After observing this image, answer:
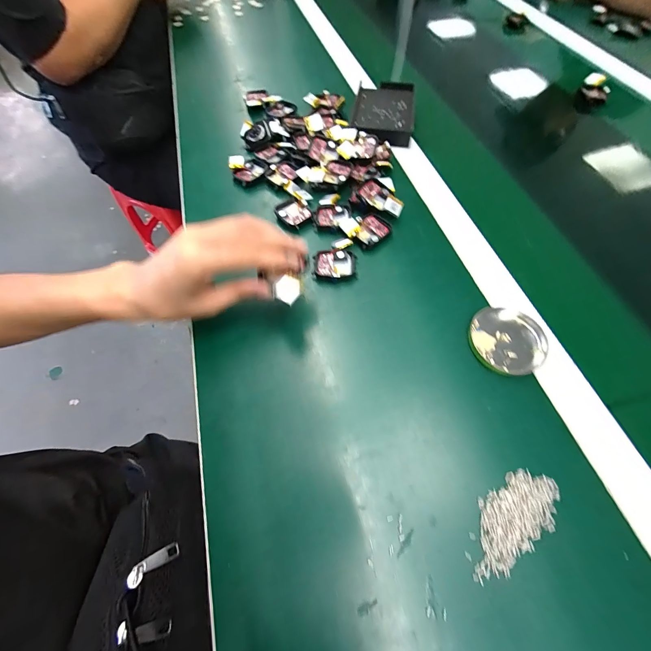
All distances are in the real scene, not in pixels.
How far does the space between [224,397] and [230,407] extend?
11mm

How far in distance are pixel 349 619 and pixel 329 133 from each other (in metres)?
0.521

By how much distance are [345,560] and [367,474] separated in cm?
5.7

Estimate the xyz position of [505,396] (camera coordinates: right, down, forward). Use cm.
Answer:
(15.8, 6.3, 26.3)

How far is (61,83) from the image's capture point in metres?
0.554

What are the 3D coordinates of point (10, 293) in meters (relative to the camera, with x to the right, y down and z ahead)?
(-0.265, -0.027, 0.252)

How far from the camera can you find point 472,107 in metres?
1.021

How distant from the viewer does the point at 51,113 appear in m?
0.623

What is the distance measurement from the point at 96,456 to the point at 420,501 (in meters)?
0.394

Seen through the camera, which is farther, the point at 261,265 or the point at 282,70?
the point at 282,70

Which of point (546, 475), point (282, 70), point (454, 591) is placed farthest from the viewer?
point (282, 70)

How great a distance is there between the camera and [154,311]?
256 millimetres

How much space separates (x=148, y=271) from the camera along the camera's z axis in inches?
9.77

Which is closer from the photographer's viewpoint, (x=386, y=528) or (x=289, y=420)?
(x=386, y=528)

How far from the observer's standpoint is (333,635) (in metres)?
0.196

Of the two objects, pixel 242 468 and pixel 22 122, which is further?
pixel 22 122

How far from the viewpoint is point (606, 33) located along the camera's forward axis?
629mm

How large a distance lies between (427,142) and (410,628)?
1.976 ft

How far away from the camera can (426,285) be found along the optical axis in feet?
1.070

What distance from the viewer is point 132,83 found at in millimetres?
629

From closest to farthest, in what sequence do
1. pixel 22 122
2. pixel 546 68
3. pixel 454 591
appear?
pixel 454 591
pixel 546 68
pixel 22 122

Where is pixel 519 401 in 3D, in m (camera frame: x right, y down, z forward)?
(0.168, 0.066, 0.259)

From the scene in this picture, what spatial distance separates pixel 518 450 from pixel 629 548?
0.086 m
